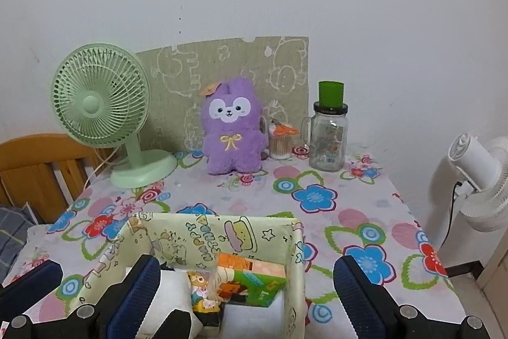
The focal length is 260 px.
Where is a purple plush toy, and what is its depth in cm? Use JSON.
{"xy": [235, 142], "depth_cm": 53.8}
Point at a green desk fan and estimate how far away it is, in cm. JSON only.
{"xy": [101, 97], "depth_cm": 39.5}
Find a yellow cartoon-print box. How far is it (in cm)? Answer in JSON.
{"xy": [182, 240], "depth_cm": 29.7}
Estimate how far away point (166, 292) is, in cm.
23.6
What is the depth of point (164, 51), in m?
0.56
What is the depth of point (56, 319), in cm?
25.9
